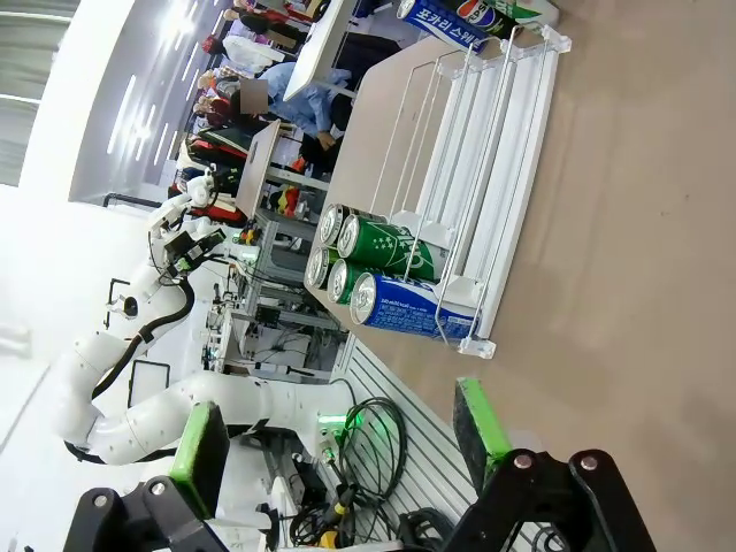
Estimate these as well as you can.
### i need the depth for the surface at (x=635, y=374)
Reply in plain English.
In this image, the depth of the surface at (x=635, y=374) is roughly 27.6 cm.

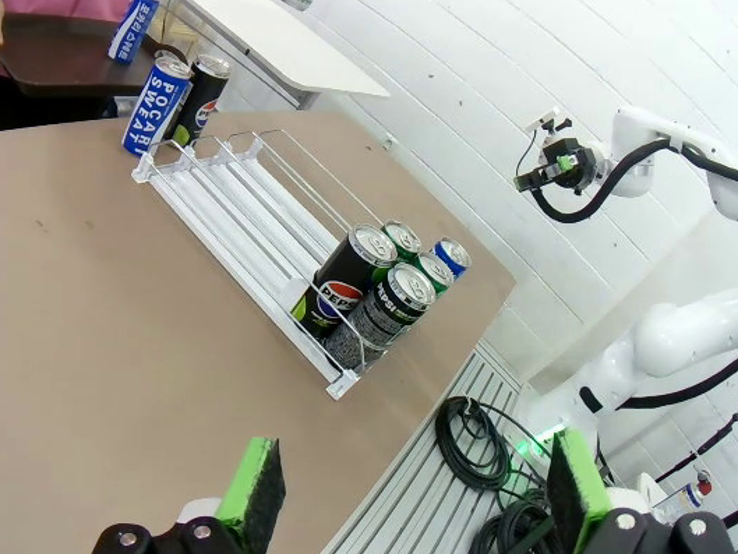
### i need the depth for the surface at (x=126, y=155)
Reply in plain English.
In this image, the depth of the surface at (x=126, y=155) is roughly 60.1 cm.

